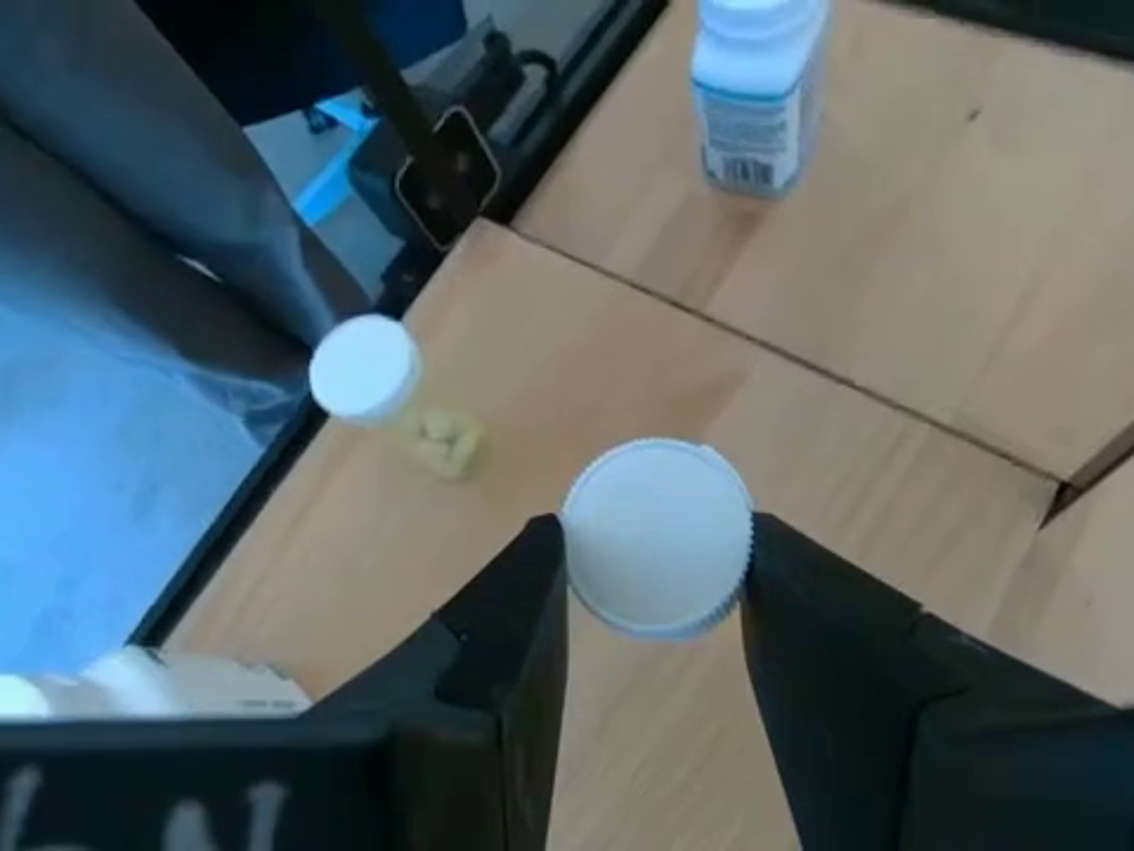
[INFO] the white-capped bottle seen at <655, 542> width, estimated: 2.3 centimetres
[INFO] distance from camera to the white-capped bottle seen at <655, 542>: 9.5 centimetres
